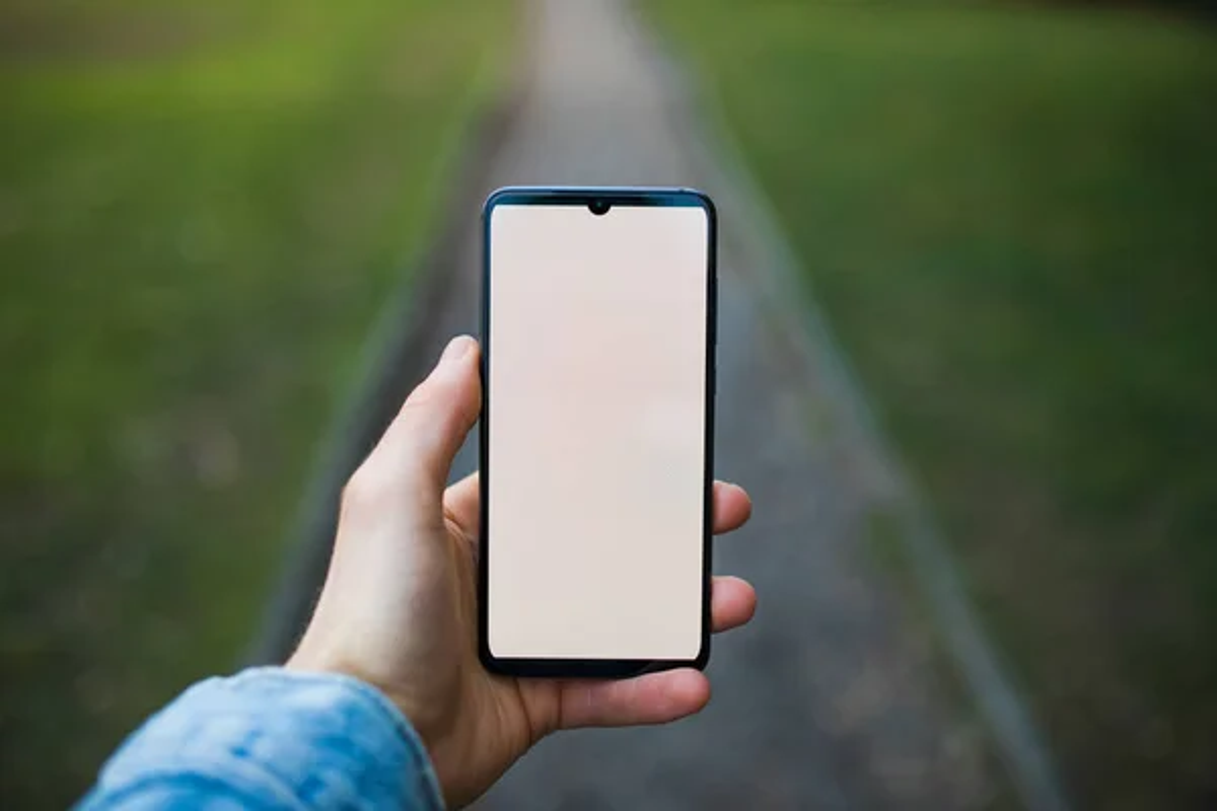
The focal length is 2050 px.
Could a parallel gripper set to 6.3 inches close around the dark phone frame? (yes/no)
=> Yes.
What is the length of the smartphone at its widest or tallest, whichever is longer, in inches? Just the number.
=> 6.2
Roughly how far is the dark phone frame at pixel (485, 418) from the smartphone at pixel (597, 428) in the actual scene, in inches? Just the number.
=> 1.4
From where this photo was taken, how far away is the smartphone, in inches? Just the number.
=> 26.2
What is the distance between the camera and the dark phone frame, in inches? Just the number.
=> 26.0
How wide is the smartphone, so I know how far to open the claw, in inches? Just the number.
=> 2.9
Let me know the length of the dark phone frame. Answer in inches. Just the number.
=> 6.1
